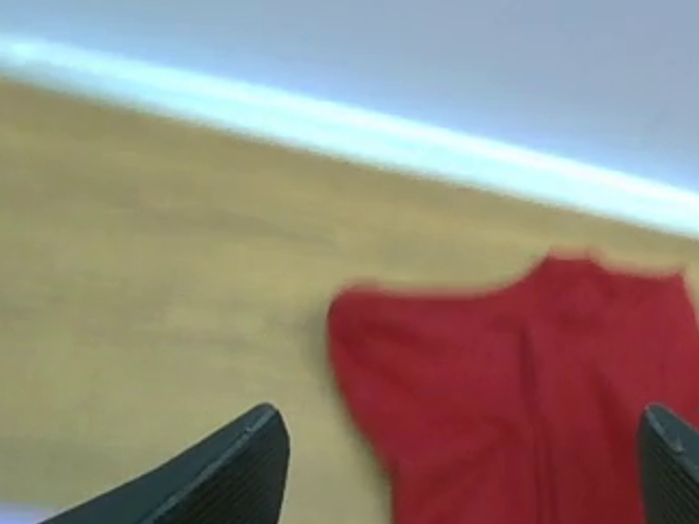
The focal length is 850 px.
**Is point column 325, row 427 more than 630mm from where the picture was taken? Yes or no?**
no

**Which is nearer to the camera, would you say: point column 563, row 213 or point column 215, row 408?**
point column 215, row 408

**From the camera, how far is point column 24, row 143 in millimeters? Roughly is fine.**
~571mm

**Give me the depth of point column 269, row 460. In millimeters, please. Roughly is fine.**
~141mm

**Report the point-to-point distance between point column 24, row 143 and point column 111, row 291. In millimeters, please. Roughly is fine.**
~122mm

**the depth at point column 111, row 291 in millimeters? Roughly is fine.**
~518mm

